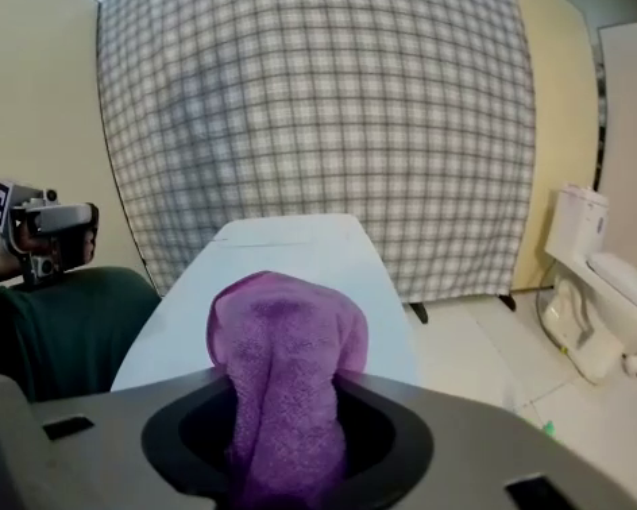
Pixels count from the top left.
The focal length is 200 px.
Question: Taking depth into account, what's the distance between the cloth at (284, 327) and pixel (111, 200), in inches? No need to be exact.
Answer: 46 in

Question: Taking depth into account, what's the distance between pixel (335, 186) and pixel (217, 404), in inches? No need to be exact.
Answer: 28 in

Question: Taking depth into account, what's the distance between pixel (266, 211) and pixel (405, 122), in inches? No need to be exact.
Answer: 23 in

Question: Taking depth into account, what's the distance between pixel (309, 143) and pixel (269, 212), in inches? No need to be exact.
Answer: 11 in

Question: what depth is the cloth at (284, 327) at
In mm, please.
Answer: 93 mm

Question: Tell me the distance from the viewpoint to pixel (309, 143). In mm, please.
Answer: 623 mm

